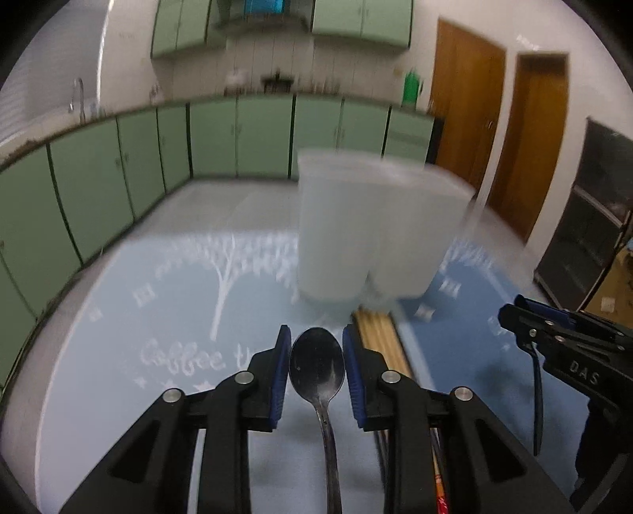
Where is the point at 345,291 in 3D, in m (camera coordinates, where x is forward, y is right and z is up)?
(0.231, 0.028, -0.022)

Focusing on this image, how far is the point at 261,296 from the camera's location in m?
0.227

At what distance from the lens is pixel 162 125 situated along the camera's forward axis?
1.297 meters

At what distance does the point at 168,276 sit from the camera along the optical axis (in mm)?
233

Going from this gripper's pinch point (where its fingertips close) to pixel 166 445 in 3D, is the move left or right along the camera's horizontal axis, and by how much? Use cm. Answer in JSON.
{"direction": "left", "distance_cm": 3.7}

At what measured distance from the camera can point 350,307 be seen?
227 mm

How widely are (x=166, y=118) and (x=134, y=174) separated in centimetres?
55.1

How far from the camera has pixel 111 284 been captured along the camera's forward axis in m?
0.211

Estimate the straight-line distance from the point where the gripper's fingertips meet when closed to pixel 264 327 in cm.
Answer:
8.3

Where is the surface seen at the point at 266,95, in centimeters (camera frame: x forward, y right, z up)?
(149.8, -38.8, 133.8)

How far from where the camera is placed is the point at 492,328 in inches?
8.39

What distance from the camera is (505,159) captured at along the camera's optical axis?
1884 mm

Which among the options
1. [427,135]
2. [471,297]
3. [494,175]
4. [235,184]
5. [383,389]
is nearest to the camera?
[383,389]

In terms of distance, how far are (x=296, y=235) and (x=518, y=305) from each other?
26.8 centimetres

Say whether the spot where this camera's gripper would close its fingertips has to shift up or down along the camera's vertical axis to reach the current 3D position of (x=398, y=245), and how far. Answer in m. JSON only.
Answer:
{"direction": "up", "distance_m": 0.055}

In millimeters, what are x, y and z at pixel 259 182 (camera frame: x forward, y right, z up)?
(1930, -483, 727)

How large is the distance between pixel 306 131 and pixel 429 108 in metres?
1.108

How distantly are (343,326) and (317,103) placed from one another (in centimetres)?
185.2

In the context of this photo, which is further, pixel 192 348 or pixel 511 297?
pixel 511 297

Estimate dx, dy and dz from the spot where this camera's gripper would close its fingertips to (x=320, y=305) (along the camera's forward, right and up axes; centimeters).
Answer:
(9.5, 0.4, 0.0)

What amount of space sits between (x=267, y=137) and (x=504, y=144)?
249.6cm

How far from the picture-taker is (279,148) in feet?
5.840

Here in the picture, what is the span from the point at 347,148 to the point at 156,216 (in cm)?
151.9

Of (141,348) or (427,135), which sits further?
(427,135)

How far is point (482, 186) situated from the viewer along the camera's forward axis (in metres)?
2.246

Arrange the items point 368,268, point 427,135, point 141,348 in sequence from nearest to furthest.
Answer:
1. point 141,348
2. point 368,268
3. point 427,135

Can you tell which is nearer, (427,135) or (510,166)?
(427,135)
